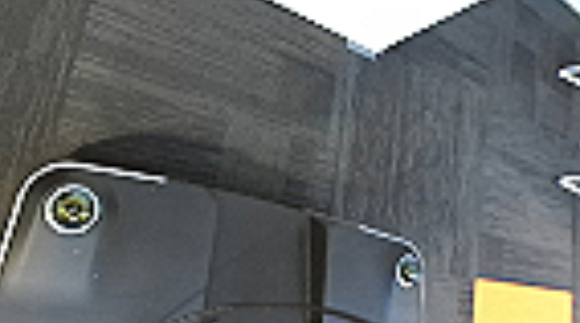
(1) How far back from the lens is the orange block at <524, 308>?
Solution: Roughly 128.6 cm
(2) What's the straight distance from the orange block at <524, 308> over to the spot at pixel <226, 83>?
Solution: Roughly 126.4 cm
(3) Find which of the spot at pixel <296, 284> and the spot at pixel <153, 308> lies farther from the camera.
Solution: The spot at pixel <296, 284>
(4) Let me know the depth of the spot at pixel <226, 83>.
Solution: Roughly 82.8 cm
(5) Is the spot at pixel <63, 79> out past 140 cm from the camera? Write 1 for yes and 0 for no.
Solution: 0
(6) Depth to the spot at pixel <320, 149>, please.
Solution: Roughly 94.2 cm
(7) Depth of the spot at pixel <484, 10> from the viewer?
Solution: Roughly 146.5 cm
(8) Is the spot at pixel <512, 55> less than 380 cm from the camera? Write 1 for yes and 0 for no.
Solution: 1
